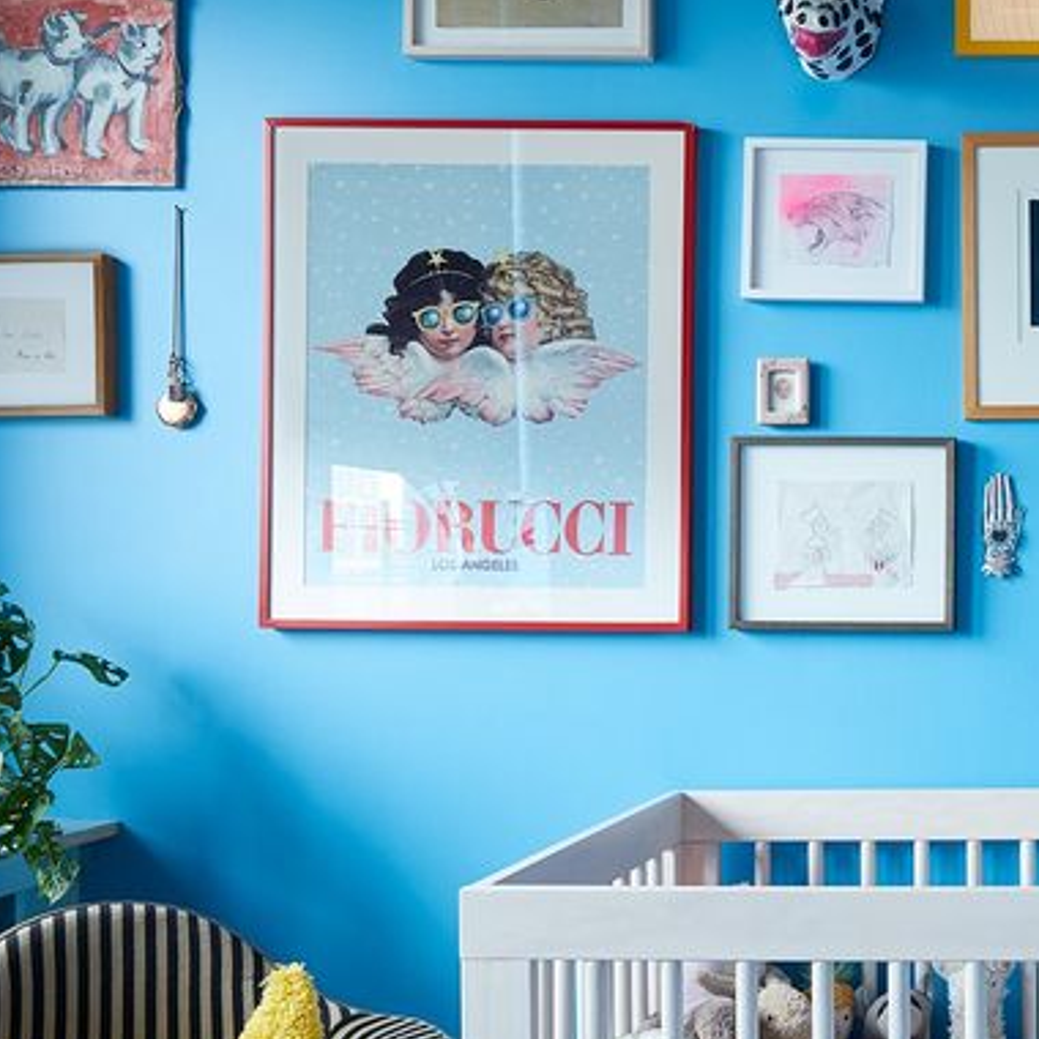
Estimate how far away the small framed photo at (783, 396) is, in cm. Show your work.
Endpoints: (783, 357), (783, 428)
True size ≈ 9.5 cm
Apparent size = 428 − 357 = 71 px
Focal length ≈ 1890 px
Distance from the camera = focal length × true size / apparent size = 1890 × 9.5 / 71 = 252.9 cm
